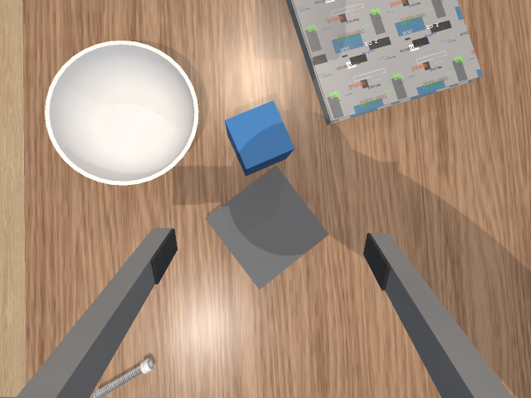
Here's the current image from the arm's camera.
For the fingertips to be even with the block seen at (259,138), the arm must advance 6.2cm.
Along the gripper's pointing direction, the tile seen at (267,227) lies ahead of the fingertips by 6.1cm.
